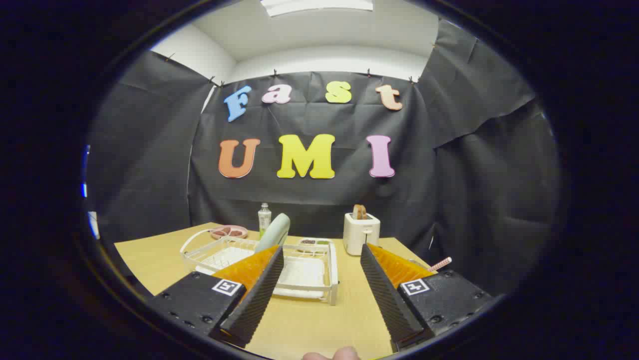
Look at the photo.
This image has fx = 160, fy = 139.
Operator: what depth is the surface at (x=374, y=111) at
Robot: 0.959 m
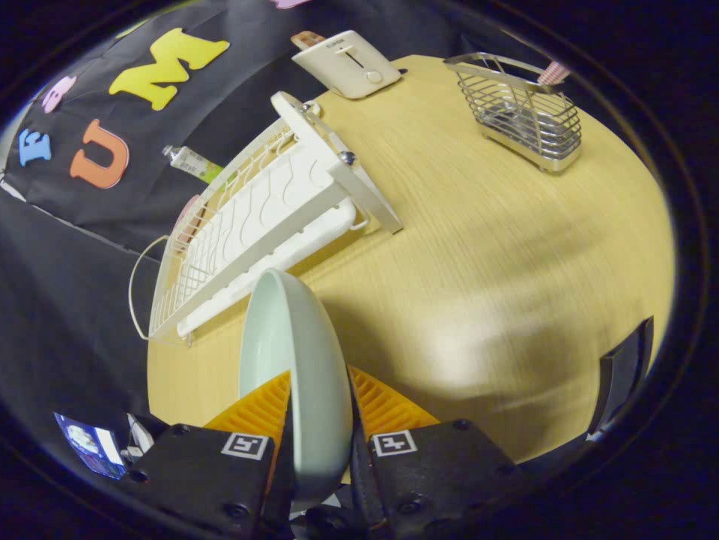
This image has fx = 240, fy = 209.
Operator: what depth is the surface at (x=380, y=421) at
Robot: 0.082 m
